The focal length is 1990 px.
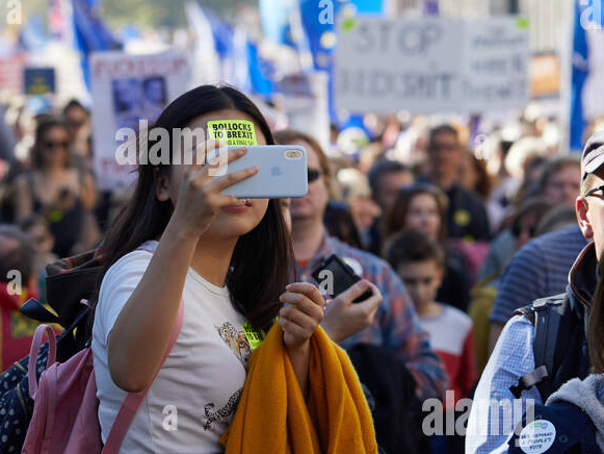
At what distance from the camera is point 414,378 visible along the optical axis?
19.8ft

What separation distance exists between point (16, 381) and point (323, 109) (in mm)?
12583

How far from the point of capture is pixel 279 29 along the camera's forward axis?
1961 cm

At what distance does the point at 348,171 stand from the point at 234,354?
718 centimetres

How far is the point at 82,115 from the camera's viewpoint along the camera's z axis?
1437 centimetres

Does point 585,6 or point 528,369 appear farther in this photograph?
point 585,6

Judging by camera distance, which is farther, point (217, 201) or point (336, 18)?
point (336, 18)

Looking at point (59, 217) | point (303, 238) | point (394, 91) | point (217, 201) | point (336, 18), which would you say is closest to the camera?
point (217, 201)

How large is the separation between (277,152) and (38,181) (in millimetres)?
7794

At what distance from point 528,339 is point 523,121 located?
16707 mm

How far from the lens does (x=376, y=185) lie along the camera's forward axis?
10594 mm

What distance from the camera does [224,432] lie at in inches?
140

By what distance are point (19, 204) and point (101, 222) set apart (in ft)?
3.20

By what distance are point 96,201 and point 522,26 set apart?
4543 mm

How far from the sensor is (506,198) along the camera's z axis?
13.5 metres

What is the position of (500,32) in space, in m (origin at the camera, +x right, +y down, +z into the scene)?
(1.50, -1.46, 15.10)

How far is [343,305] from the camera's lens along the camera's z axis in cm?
377

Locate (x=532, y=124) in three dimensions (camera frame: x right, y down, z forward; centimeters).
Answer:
(230, -102, 2004)

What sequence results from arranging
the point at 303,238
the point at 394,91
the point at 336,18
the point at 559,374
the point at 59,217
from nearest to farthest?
the point at 559,374, the point at 303,238, the point at 59,217, the point at 394,91, the point at 336,18

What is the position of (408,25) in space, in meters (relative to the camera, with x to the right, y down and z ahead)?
(0.76, -1.45, 14.40)

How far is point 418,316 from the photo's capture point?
7417 millimetres

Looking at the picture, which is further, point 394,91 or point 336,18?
point 336,18

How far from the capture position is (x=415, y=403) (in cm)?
594
